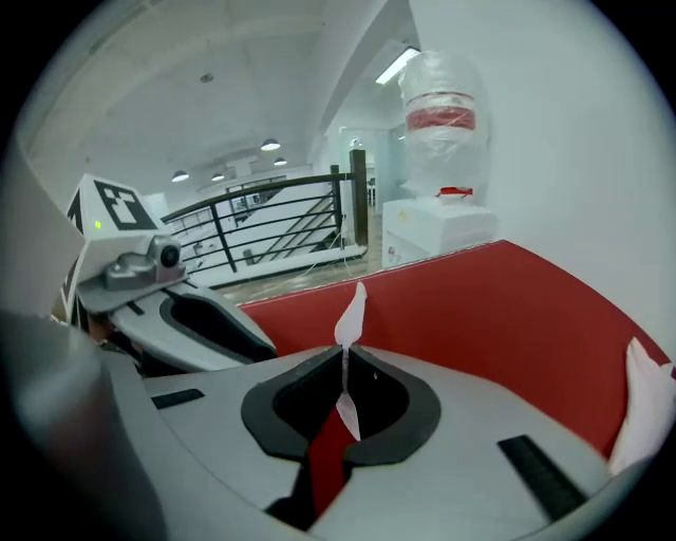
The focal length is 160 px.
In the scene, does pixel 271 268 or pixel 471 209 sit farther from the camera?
pixel 271 268

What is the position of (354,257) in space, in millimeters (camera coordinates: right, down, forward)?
(109, -131, 1956)

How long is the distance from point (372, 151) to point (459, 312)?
4.056 meters

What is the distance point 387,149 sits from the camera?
314.4 cm

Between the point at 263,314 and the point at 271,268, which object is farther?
the point at 271,268

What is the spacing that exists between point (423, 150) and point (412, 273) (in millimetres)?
336

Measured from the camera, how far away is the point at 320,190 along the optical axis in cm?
196.7

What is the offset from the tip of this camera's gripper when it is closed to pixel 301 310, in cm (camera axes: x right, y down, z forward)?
(-5.7, 0.9, 11.7)

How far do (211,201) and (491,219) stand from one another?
213.8 centimetres

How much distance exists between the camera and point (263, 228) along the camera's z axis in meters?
1.870

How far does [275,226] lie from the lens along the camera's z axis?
75.62 inches

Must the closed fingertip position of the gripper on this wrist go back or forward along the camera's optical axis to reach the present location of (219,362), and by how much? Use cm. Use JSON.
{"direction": "back", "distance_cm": 3.8}

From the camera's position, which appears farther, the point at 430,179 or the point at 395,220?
the point at 395,220

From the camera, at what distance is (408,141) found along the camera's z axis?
0.364 m

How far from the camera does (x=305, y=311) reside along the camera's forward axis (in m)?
0.220

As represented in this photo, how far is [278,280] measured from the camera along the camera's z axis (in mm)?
1722

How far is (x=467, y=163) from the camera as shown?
0.310 metres

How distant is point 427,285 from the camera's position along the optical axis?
243 millimetres

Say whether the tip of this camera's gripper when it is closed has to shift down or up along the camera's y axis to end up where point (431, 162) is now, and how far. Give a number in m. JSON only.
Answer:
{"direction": "up", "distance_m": 0.330}

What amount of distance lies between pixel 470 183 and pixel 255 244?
215.5 cm

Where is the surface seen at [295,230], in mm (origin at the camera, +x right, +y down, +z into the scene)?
(-663, -488, 2016)

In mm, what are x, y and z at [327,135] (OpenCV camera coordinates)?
(-380, -2847, 2847)

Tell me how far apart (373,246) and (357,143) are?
2.625m

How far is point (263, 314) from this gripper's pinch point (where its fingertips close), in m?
0.164

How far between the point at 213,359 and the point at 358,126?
13.669ft

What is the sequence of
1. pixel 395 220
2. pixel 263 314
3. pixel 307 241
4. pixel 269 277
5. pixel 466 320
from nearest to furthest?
pixel 466 320
pixel 263 314
pixel 395 220
pixel 269 277
pixel 307 241

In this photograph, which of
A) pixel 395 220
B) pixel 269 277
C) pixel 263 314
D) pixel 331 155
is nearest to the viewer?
pixel 263 314
